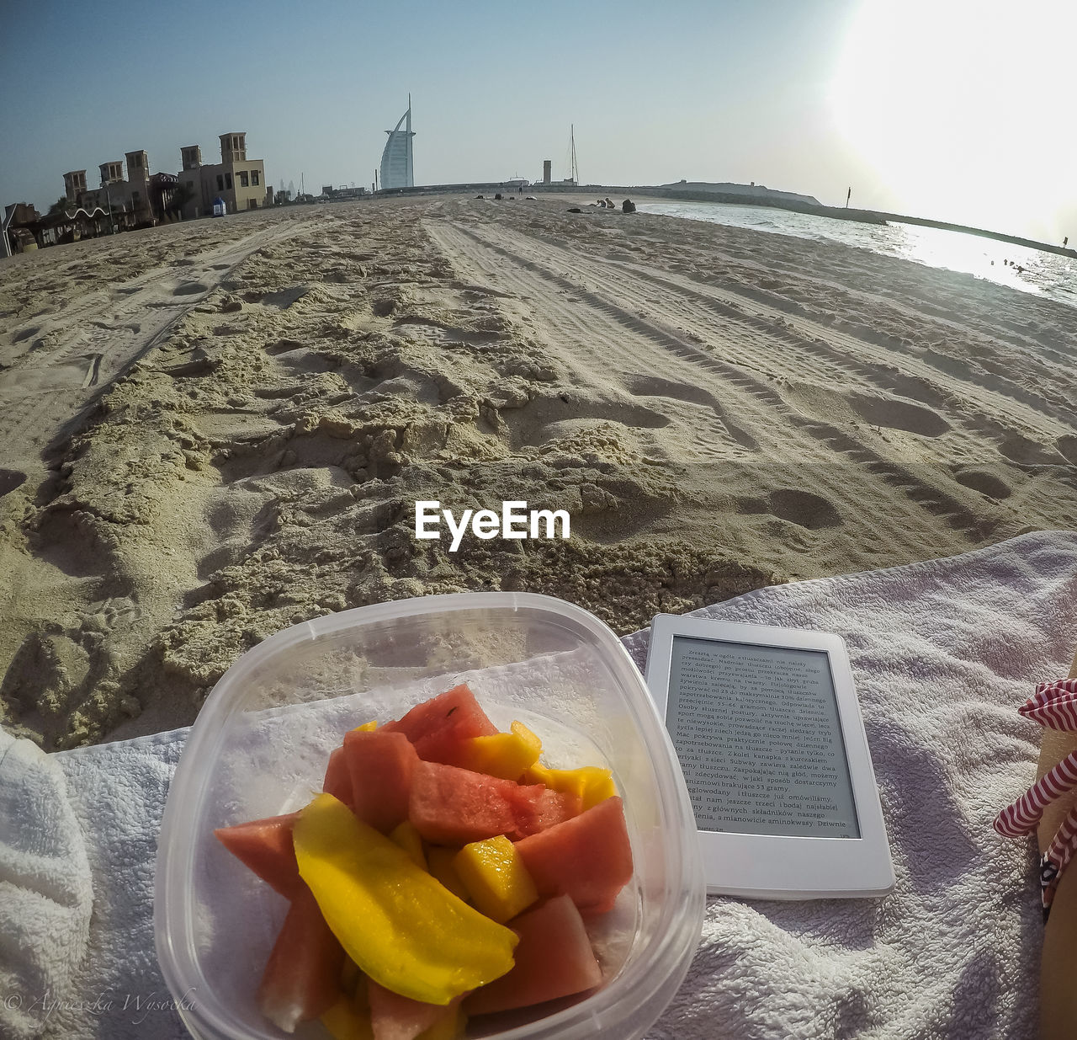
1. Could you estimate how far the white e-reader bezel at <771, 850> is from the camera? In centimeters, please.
About 37.6 cm.
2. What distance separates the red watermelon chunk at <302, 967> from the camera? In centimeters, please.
The red watermelon chunk at <302, 967> sits about 27.7 cm away.
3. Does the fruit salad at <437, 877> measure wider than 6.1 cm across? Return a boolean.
True
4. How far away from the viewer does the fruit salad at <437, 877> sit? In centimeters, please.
Approximately 29.6 cm.
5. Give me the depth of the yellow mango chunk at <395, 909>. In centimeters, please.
It's 27.4 cm away.
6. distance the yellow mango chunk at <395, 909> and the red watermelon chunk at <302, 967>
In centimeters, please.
Around 3.2 cm.
